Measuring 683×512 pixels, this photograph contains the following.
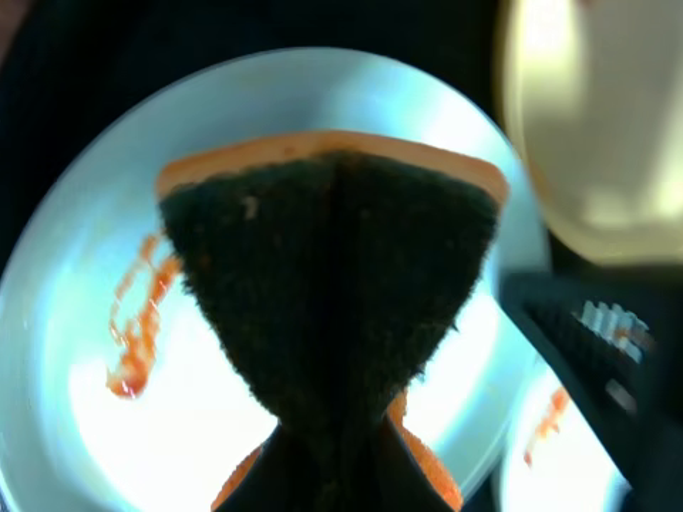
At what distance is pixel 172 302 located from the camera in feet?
0.470

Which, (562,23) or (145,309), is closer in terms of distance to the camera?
(145,309)

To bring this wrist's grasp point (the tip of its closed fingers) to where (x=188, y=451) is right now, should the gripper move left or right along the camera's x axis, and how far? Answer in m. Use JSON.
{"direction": "left", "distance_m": 0.049}

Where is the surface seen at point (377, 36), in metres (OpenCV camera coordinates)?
(0.012, -0.071, 0.149)

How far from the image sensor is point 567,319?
0.528 feet

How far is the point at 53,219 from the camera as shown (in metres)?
0.121

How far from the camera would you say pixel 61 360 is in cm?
13.1

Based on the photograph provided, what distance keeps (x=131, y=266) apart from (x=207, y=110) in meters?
0.051

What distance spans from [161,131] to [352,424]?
0.098 metres

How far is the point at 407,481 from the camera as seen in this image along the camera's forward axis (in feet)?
0.201

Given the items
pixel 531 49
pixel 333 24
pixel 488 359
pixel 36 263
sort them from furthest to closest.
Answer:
pixel 488 359 > pixel 531 49 > pixel 333 24 > pixel 36 263

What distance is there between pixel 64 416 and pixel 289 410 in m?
0.101

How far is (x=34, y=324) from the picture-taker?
0.409 feet

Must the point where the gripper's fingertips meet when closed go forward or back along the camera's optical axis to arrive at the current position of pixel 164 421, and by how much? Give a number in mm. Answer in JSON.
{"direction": "forward", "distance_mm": 55}

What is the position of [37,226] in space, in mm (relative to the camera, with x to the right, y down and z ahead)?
(-80, -8, 119)

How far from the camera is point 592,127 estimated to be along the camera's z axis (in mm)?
195

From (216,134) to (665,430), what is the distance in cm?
14.9

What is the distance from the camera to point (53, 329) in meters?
0.128

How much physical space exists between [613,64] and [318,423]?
0.196 metres

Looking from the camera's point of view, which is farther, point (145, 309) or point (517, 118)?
point (517, 118)

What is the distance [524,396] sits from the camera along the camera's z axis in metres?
0.208

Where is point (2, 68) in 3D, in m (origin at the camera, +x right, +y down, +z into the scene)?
(-0.083, -0.046, 0.110)

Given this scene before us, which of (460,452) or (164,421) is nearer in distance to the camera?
(164,421)

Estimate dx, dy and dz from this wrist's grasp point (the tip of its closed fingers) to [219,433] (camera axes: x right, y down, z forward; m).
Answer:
(-0.039, 0.027, 0.062)

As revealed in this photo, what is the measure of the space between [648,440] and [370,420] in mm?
100

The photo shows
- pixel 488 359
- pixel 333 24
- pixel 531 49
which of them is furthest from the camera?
pixel 488 359

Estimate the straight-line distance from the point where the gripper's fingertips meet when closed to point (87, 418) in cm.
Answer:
8.8
